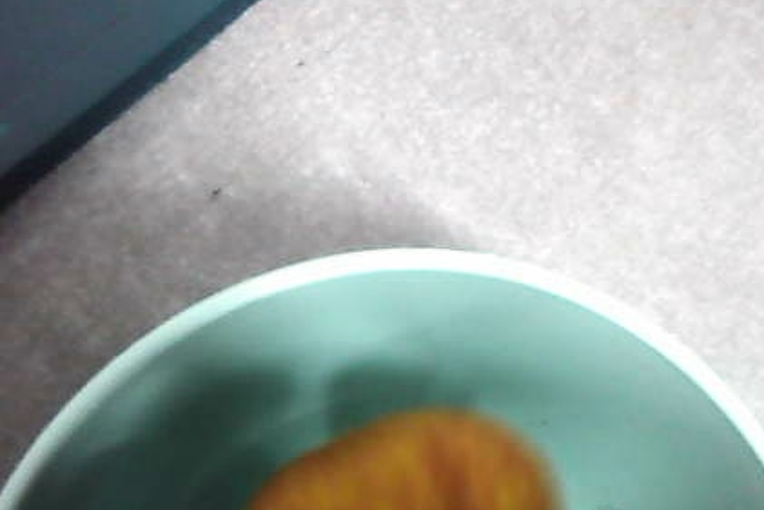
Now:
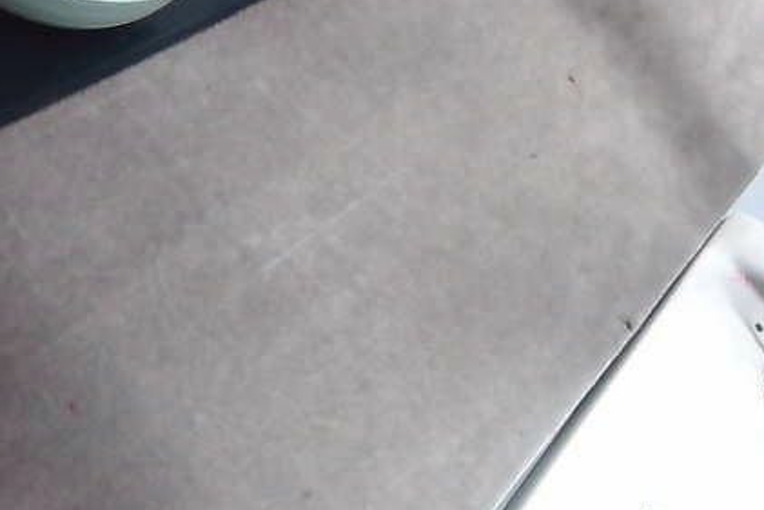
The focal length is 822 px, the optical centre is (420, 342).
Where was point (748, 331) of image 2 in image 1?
out of view
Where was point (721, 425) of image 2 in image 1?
out of view
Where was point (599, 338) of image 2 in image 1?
out of view
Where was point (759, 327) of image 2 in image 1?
out of view
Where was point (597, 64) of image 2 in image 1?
out of view
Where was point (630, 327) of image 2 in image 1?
out of view
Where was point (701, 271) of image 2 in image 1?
out of view
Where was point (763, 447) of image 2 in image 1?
out of view
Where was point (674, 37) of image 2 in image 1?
out of view
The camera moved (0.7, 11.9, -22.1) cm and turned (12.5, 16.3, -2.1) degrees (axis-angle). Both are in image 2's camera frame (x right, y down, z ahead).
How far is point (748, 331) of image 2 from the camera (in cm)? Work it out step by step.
Match in image 1: out of view, so can't triangulate
Depth by eye ~ 48.7 cm
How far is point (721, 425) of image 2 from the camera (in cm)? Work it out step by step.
Match in image 1: out of view, so can't triangulate
Depth by eye ~ 44.7 cm
